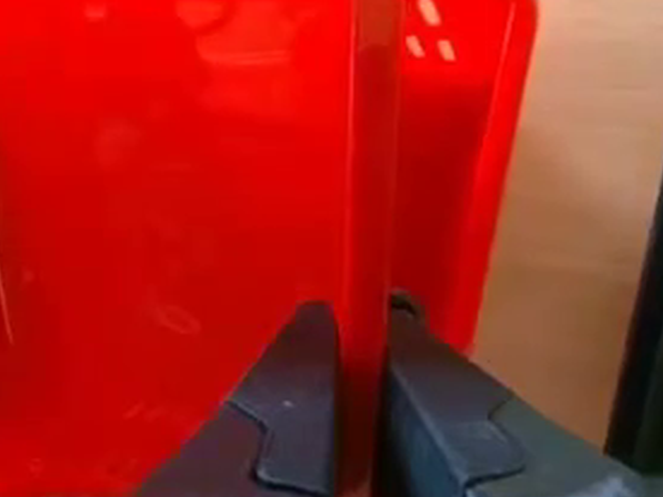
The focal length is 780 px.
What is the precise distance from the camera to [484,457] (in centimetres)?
6.6

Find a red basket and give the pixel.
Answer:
[472,82]

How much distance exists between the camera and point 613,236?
181 mm

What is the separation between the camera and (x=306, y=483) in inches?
2.42

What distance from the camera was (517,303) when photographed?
18.9 centimetres

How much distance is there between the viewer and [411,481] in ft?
0.250

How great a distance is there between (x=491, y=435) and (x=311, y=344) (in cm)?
2.6

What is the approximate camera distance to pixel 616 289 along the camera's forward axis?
18.2cm

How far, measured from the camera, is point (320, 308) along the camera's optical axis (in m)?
0.104

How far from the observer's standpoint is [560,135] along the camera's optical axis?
0.601 feet

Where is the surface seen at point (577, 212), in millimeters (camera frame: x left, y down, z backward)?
(-56, -9, -183)

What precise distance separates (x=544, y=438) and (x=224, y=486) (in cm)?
2.8

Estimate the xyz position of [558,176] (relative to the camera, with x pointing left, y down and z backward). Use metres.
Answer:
(-0.052, -0.017, -0.184)

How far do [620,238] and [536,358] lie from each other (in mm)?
34
